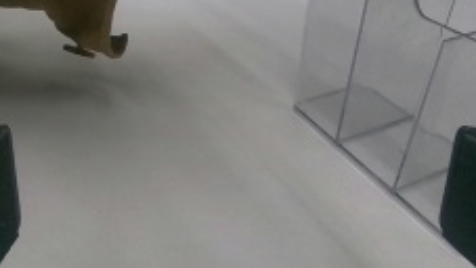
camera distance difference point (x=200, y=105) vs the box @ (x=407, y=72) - 8 cm
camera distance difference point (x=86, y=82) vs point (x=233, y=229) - 9 cm
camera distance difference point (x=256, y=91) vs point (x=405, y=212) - 8 cm
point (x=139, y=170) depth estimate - 23 cm
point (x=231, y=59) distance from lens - 33 cm
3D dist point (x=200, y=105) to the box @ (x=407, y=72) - 12 cm
